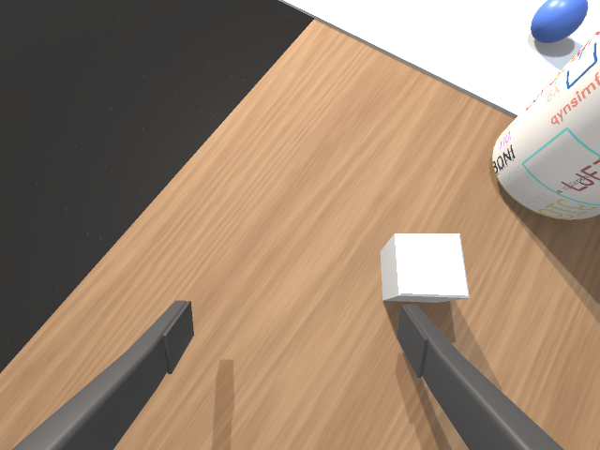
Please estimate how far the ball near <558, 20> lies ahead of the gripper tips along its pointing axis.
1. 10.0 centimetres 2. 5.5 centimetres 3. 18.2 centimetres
1.
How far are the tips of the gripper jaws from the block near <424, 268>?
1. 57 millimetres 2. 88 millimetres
1.
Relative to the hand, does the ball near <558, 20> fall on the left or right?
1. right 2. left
1.
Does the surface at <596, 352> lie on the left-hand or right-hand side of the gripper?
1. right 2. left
1.
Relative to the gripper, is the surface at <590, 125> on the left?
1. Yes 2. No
2.
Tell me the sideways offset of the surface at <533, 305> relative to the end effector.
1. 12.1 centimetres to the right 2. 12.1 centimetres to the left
1.
